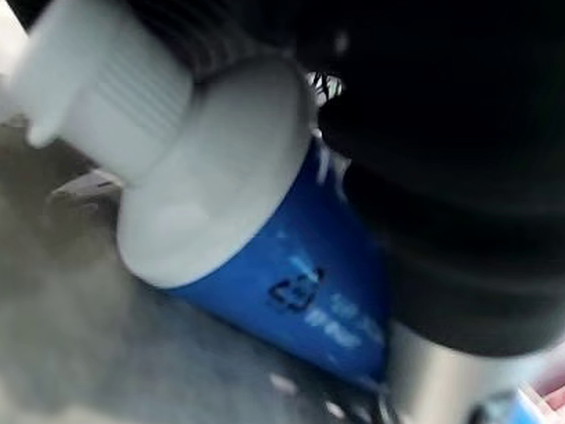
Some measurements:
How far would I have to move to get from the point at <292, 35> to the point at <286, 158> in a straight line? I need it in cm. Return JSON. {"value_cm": 2.2}
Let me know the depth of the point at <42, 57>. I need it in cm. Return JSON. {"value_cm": 6.2}
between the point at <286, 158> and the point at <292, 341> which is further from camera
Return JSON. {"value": "point at <292, 341>"}
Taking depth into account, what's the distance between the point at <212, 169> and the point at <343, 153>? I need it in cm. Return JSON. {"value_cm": 2.3}
